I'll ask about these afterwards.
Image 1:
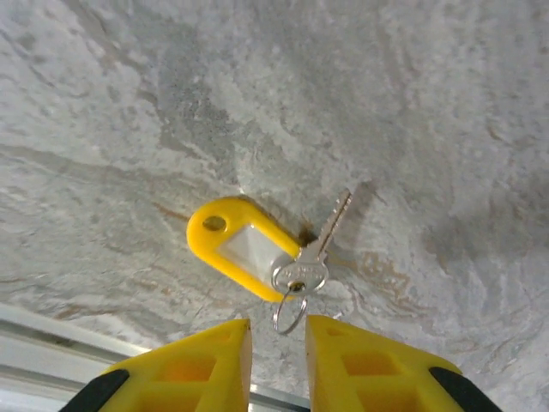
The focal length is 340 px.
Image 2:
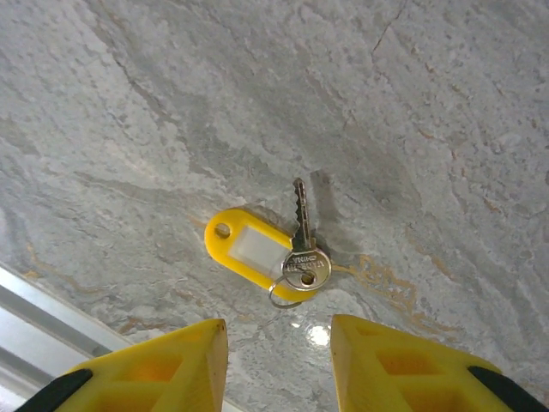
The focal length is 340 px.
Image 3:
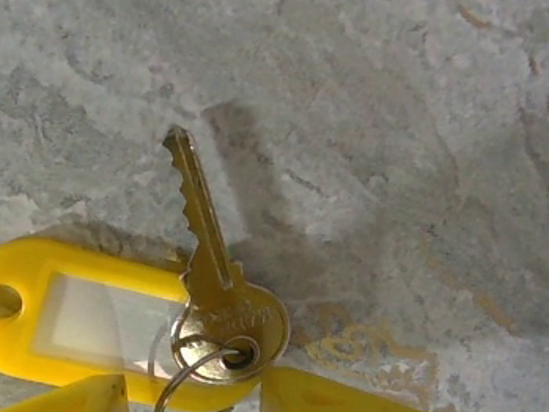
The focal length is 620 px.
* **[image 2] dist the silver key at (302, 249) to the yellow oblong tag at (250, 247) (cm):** 2.0
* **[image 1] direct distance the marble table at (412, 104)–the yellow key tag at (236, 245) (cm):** 5.8
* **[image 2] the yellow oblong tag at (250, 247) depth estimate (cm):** 12.7
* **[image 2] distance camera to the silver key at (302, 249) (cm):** 12.3
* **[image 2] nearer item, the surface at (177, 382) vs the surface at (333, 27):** surface at (177, 382)
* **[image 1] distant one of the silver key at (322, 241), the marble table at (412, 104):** silver key
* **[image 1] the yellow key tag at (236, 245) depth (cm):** 9.6
